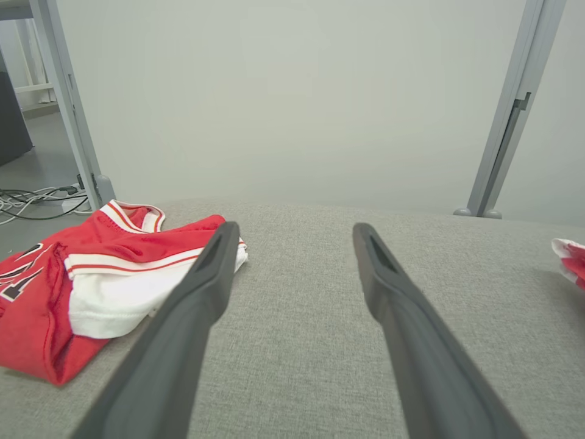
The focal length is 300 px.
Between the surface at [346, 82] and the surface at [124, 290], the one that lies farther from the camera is the surface at [346, 82].
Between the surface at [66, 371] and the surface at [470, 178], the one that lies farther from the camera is the surface at [470, 178].
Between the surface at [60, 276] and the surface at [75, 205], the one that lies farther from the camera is the surface at [75, 205].
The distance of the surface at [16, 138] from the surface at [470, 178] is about 2112 millimetres.
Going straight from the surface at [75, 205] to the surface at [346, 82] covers 1126 millimetres.
